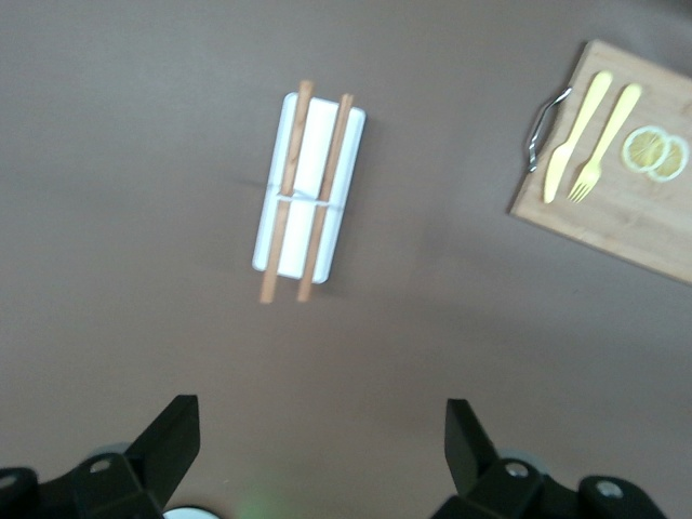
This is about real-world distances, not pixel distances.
The spot at pixel (x=280, y=460) and the spot at pixel (x=190, y=406): distance?
0.596m.
what is distance between the spot at pixel (x=634, y=66) and the white tray @ (x=310, y=162)
0.441m.
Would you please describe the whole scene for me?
A plain grey-brown surface holds a white rectangular object with two wooden sticks lying along it. At the upper right is a wooden board with a metal handle, carrying a pale yellow knife and fork and two citrus slices. Two black gripper fingers reach in from the bottom edge.
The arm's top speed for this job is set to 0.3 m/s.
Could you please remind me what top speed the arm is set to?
0.3 m/s
How far into the scene is the spot at pixel (x=190, y=406), counting from the camera?
0.145m.
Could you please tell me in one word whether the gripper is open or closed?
Open
Tell me how far into the scene the white tray @ (x=310, y=162) sits, measured from the camera.
0.520m.
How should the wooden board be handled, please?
Keep it level while lifting.
